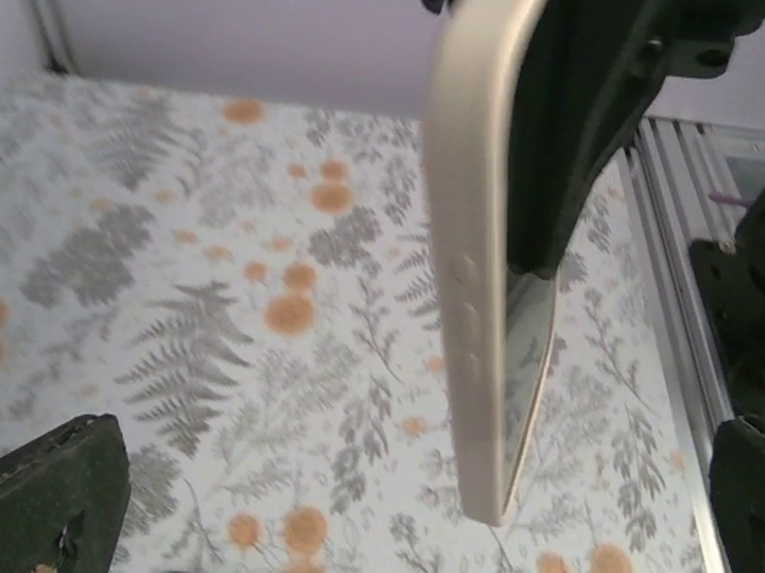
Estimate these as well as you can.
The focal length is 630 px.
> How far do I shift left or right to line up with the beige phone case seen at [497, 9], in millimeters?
right by 11 millimeters
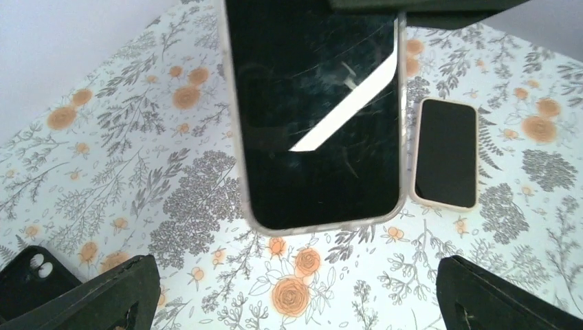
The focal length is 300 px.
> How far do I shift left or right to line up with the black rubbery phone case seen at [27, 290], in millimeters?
left by 297 millimeters
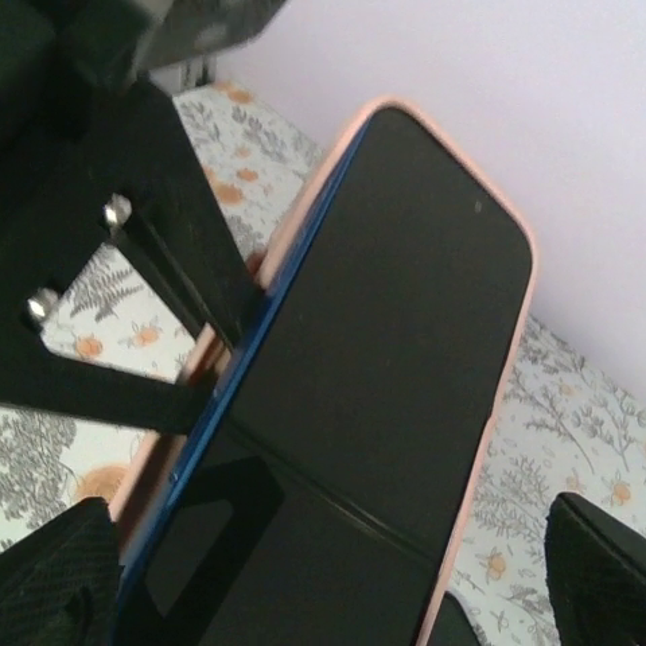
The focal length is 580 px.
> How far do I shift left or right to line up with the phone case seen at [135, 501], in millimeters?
left by 38 millimeters
